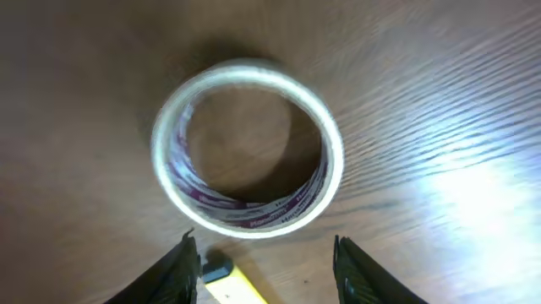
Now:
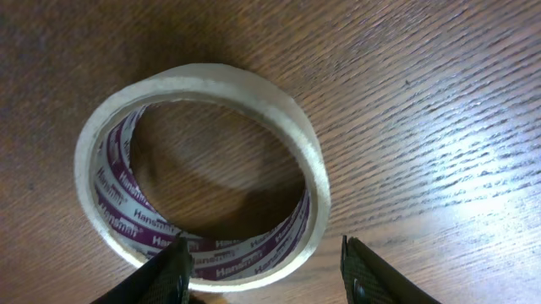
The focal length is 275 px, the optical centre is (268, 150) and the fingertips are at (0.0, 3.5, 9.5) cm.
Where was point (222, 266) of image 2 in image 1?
[255, 219]
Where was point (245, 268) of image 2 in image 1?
[273, 219]
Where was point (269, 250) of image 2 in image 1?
[291, 206]
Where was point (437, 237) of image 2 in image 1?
[421, 201]
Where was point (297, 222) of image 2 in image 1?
[314, 184]
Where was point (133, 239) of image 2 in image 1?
[188, 195]
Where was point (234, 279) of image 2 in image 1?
[265, 227]
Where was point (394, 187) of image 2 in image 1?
[389, 159]
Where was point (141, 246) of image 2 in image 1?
[194, 200]
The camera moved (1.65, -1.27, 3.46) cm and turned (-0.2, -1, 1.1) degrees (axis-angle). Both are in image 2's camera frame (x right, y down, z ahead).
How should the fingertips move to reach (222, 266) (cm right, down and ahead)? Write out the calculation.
In image 1: (255, 219)
Lens distortion: small
With the camera's turn undone = (255, 219) rotated by (0.2, 1, -1.1) degrees = (261, 218)
Disparity in y = 218 - 266 = -48 px
Pixels from centre = 218 - 150 = 68 px
Depth = (focal length × move down - pixels from centre × move ahead) / disparity = (275 × (-1.27) - 68 × 3.46) / (-48) = (-349.25 - 235.28) / (-48) = -584.53 / (-48) = 12.2 cm
Right of the camera = (x - centre x) × depth / focal length = (222 - 268) × 12.2 / 275 = -2.0 cm
Down from the camera = (y - centre y) × depth / focal length = (266 - 150) × 12.2 / 275 = 5.1 cm
From the fingertips = (right, down, depth) - fingertips = (-2.0, 5.1, 12.2) - (0.0, 3.5, 9.5) = (-2.0, 1.6, 2.7) cm
Between the fingers? no
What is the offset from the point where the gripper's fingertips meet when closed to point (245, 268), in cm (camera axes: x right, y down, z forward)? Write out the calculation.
In image 1: (273, 219)
Lens distortion: small
With the camera's turn undone = (273, 219) rotated by (0.2, 1, -1.1) degrees = (279, 218)
Disparity in y = 218 - 268 = -50 px
Pixels from centre = 218 - 150 = 68 px
Depth = (focal length × move down - pixels from centre × move ahead) / disparity = (275 × (-1.27) - 68 × 3.46) / (-50) = (-349.25 - 235.28) / (-50) = -584.53 / (-50) = 11.7 cm
Right of the camera = (x - centre x) × depth / focal length = (245 - 268) × 11.7 / 275 = -1.0 cm
Down from the camera = (y - centre y) × depth / focal length = (268 - 150) × 11.7 / 275 = 5.0 cm
From the fingertips = (right, down, depth) - fingertips = (-1.0, 5.0, 11.7) - (0.0, 3.5, 9.5) = (-1.0, 1.5, 2.2) cm
Between the fingers? no
